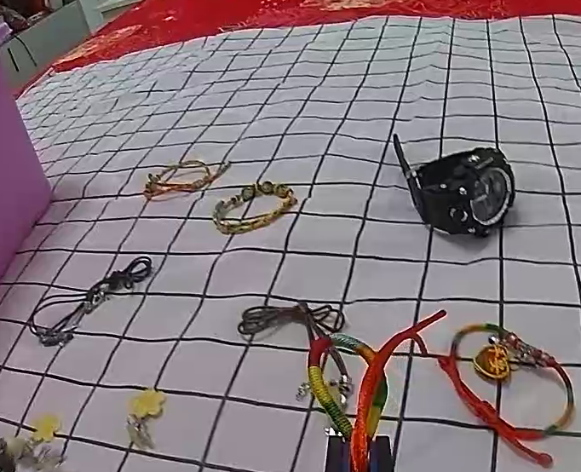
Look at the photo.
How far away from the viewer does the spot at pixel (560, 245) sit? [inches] 11.9 inches
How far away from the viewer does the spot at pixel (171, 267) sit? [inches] 14.7 inches
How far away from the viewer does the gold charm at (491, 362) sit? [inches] 9.5 inches
